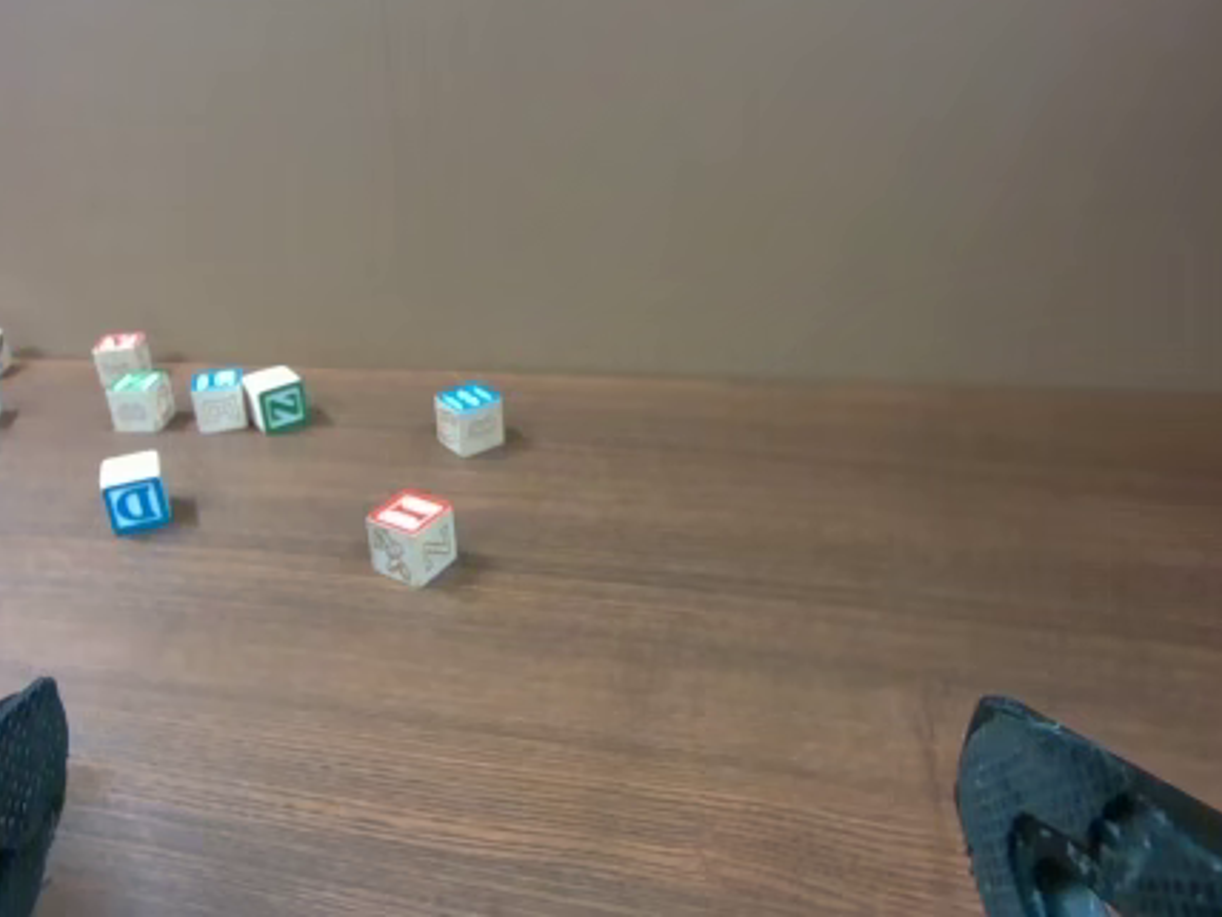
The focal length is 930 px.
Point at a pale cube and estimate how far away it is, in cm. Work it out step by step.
Position in the image: (412, 521)
Endpoints: (406, 492), (418, 585)
Size in pixels = √((418 − 406)² + (585 − 492)²) = 94 px
Real size ≈ 4.3 cm
Depth = focal length × real size ÷ size in pixels = 930 × 4.3 ÷ 94 = 42.5 cm
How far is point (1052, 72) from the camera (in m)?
0.499
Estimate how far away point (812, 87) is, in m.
0.527
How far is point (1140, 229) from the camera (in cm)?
52.6
